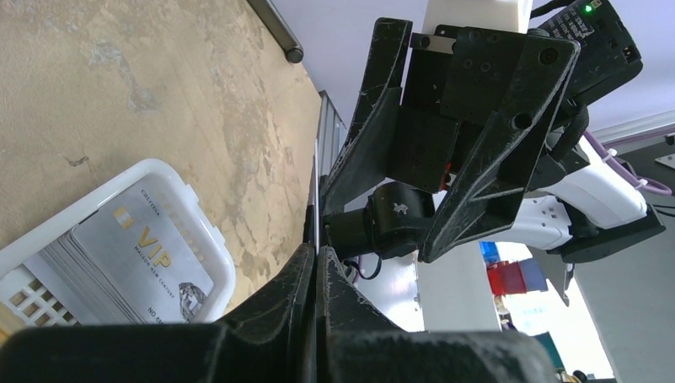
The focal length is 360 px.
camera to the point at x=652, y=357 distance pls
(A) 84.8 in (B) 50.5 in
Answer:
A
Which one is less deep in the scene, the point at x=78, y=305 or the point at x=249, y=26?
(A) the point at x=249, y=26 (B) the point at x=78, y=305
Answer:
B
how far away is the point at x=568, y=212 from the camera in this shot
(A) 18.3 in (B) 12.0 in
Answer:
A
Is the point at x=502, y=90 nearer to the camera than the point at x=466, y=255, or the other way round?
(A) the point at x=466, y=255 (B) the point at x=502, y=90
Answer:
B
